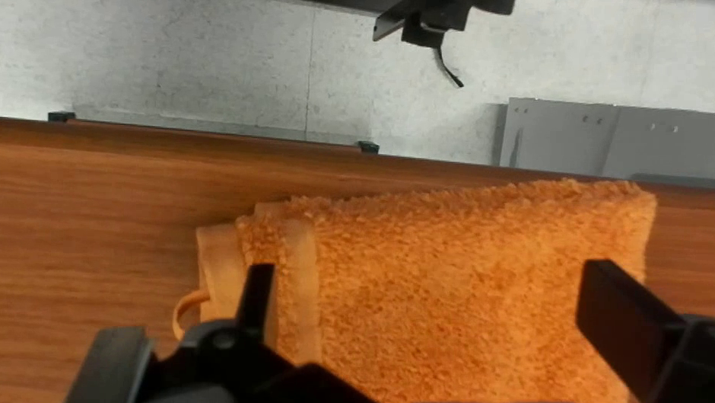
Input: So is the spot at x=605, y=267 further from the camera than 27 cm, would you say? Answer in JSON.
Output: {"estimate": false}
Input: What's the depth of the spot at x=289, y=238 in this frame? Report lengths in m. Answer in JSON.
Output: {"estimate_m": 0.234}
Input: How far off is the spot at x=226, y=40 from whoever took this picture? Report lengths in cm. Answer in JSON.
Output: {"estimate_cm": 96.6}
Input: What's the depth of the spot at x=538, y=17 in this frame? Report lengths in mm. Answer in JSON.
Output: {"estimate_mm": 1056}
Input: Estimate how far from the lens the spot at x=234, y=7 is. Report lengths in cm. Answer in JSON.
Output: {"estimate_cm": 95.2}
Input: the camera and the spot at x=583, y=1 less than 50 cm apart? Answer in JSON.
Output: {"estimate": false}
